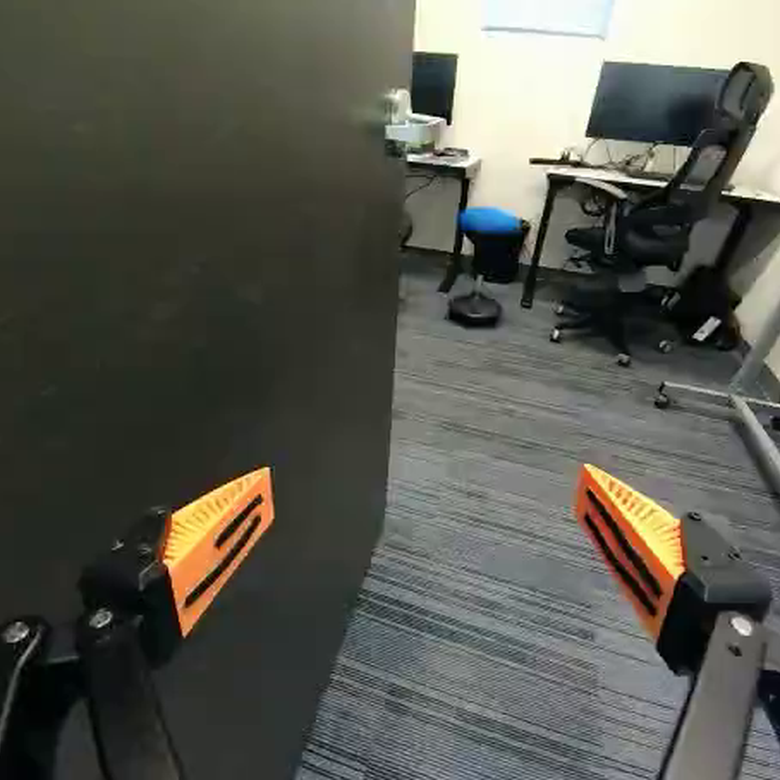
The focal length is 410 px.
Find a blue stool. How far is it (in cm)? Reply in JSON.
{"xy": [495, 231], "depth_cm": 203.4}
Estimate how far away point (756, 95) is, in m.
1.574
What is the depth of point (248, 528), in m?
0.174
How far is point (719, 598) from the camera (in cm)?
11.1
